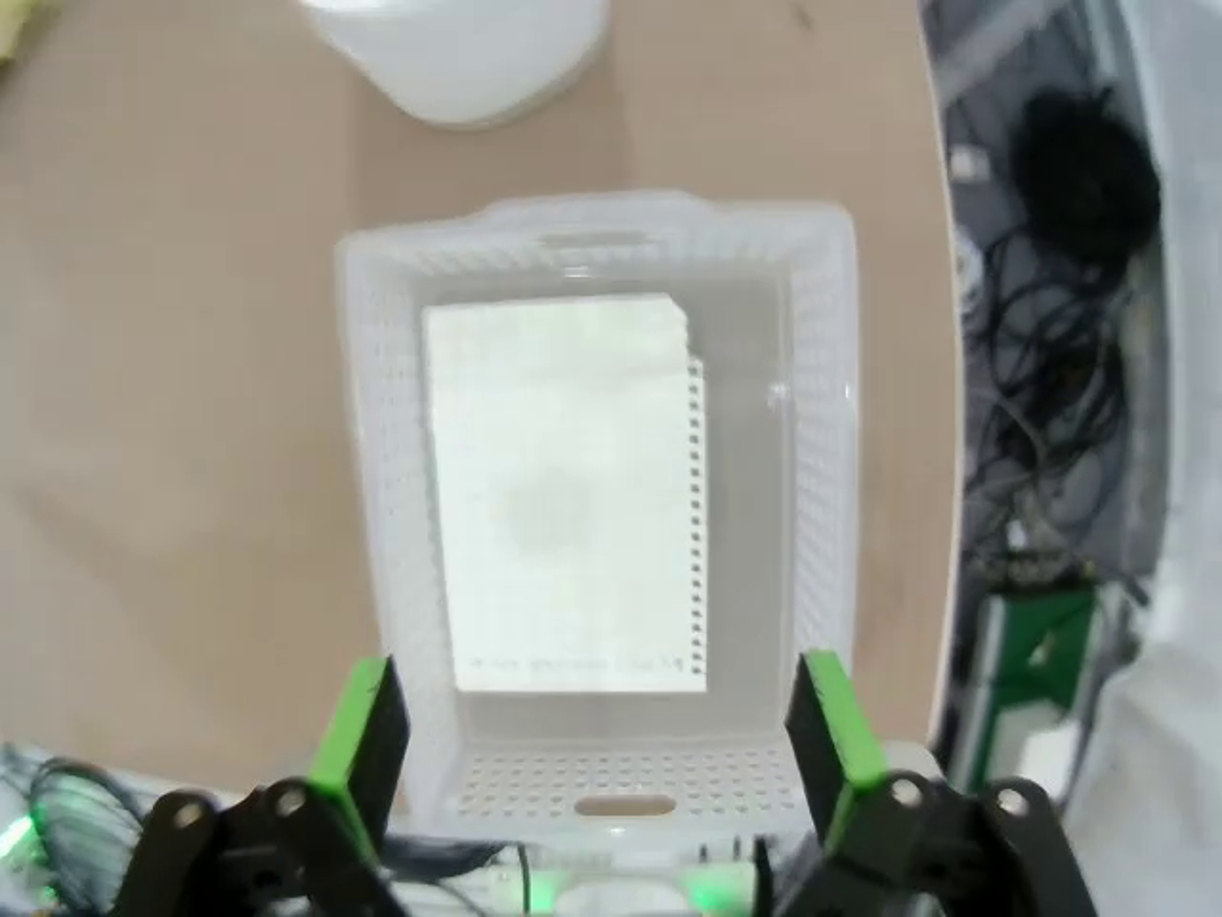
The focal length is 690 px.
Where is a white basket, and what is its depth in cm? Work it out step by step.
Location: (377, 480)
Edges: (367, 528), (856, 528)
Apparent span = 856 − 367 = 489 px
True span ≈ 21.2 cm
Depth = focal length × true span ÷ apparent span = 690 × 21.2 ÷ 489 = 29.9 cm
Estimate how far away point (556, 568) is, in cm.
36.5
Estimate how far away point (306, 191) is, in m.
0.333
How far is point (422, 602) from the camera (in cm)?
33.7
